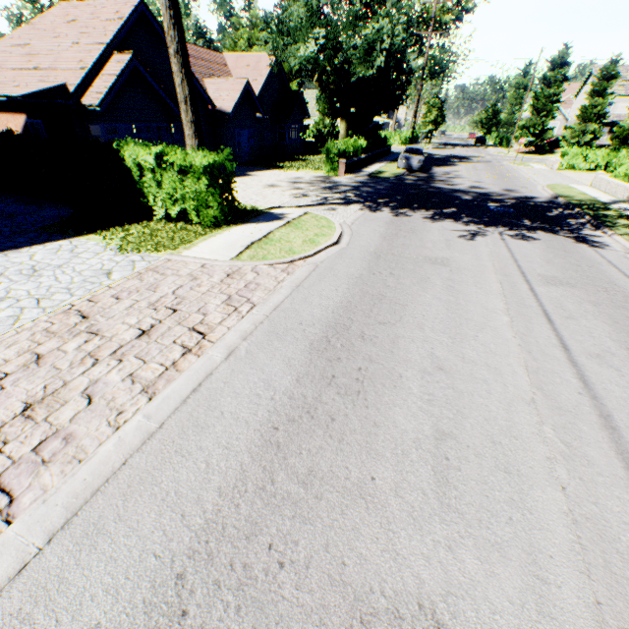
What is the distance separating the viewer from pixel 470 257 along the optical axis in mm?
8969

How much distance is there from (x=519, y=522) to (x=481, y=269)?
660cm

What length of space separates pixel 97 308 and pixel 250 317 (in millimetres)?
2853

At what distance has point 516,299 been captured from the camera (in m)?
6.90

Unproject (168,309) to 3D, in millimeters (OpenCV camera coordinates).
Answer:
(-2714, -101, 5848)

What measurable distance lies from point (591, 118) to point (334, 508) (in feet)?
191

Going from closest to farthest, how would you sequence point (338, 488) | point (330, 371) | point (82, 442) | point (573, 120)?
1. point (338, 488)
2. point (82, 442)
3. point (330, 371)
4. point (573, 120)

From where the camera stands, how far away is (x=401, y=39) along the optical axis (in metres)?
22.3

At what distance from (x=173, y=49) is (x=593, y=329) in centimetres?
1224

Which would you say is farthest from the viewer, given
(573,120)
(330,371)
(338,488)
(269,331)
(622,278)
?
(573,120)

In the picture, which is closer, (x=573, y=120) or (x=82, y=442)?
(x=82, y=442)

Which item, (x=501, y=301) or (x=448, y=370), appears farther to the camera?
(x=501, y=301)

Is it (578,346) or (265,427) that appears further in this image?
(578,346)

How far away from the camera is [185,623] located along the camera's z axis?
230 centimetres

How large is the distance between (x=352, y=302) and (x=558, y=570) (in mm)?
4684

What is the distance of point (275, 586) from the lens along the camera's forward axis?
8.23ft

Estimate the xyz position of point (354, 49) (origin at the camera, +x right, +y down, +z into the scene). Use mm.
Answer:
(2871, -19107, 22688)

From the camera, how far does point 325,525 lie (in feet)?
9.52

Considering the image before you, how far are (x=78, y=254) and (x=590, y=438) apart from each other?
1073 cm

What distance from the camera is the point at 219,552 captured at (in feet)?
8.80

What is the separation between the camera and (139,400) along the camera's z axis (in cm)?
402

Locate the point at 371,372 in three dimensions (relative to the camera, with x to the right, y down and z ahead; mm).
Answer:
(838, 867, 4664)

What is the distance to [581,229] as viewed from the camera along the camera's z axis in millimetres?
12195
